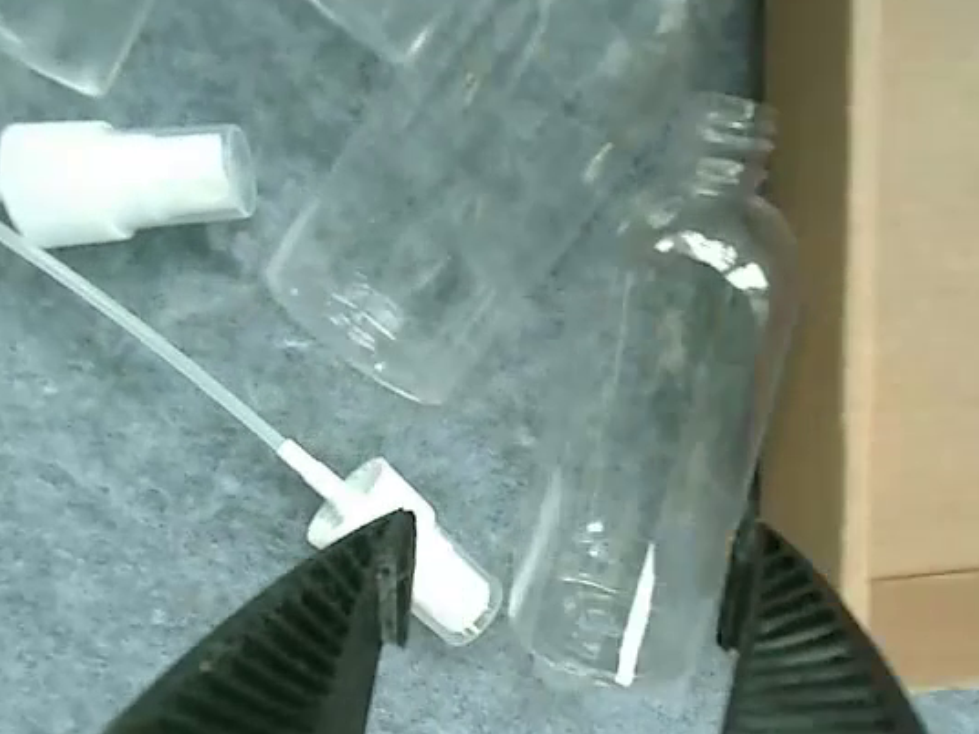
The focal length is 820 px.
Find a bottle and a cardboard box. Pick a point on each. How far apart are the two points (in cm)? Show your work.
Bottle: pixel (634, 503), depth ≈ 19.1 cm
Cardboard box: pixel (906, 68), depth ≈ 17.0 cm
Difference in the image plane ≈ 10.6 cm
Depth difference = 19.1 - 17.0 = 2.1 cm
Total distance = √(difference in the image plane² + depth difference²) = √(10.6² + 2.1²) = 10.8 cm
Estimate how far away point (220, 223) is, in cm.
16.9
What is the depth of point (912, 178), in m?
0.18
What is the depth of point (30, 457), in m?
0.18
